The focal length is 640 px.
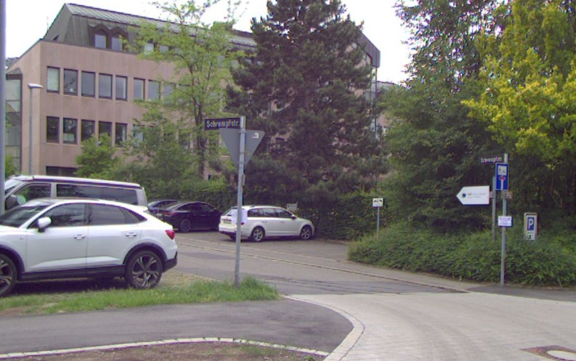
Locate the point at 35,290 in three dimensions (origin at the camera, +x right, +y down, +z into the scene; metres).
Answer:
(-3.86, 1.61, 9.47)

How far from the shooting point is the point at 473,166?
19.2 m

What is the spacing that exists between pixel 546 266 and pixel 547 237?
5.00ft

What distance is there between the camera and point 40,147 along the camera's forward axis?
47403 millimetres

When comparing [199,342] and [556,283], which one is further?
[556,283]

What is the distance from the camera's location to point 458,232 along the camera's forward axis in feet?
59.5

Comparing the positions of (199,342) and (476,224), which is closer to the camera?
(199,342)

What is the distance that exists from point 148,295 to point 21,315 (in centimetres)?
231

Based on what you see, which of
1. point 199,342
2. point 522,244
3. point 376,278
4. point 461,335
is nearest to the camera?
point 199,342

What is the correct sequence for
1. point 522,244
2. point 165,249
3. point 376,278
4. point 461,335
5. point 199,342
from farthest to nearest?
point 522,244 > point 376,278 > point 165,249 > point 461,335 > point 199,342

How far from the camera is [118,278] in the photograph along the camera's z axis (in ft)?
38.8

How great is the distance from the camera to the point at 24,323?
7275 mm

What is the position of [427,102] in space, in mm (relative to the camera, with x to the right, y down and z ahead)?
(4100, -2203, 19916)

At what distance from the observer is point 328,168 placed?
29383mm

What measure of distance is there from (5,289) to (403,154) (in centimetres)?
1367

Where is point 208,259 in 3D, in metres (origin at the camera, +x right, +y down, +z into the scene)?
(-2.10, 2.00, 16.75)

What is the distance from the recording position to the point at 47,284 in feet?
34.7

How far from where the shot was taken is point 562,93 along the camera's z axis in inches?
658

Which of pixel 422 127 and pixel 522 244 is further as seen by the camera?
pixel 422 127

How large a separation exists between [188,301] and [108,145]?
38797 mm

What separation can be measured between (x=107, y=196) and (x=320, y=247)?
12426 mm

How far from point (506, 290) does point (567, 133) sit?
17.0 feet

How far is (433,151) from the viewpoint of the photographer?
18.3m
